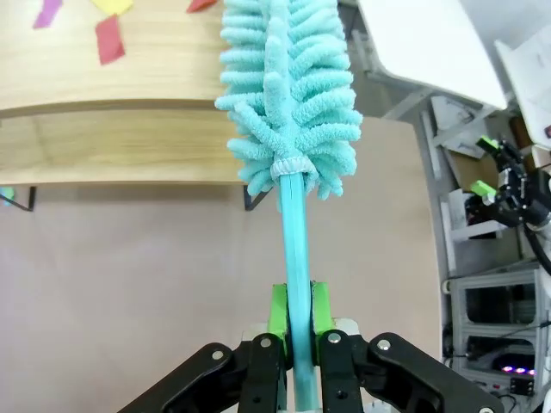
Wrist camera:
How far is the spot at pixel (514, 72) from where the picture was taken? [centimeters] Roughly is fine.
roughly 117 centimeters
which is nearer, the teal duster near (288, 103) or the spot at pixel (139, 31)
the teal duster near (288, 103)
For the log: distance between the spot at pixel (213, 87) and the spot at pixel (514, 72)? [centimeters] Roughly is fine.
roughly 171 centimeters
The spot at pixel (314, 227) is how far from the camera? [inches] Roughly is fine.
roughly 22 inches
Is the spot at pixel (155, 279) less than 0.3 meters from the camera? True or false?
false
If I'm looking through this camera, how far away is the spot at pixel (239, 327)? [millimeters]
roughly 494 millimeters
